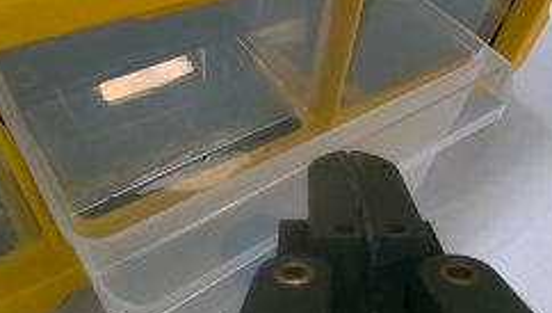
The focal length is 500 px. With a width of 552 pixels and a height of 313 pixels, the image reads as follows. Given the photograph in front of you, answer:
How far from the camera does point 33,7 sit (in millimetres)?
110

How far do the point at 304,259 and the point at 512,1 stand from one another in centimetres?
22.9

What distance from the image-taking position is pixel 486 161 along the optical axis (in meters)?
0.250

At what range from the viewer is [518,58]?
266 millimetres

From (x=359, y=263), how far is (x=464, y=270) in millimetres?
16

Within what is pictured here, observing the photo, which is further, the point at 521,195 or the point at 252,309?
the point at 521,195

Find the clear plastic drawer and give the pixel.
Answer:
(274, 220)

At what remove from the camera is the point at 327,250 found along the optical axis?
78 millimetres

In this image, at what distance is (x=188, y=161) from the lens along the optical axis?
0.198m

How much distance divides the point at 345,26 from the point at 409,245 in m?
0.120

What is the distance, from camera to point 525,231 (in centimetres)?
22.3

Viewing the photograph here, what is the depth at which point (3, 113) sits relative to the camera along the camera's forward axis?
0.399 ft

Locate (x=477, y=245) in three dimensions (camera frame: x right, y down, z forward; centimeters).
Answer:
(9.1, 4.0, 21.6)

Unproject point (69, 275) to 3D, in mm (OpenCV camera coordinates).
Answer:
(-70, 41, 171)

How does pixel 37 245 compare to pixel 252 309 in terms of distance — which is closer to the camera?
pixel 252 309

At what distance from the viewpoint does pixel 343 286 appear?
7.8 cm
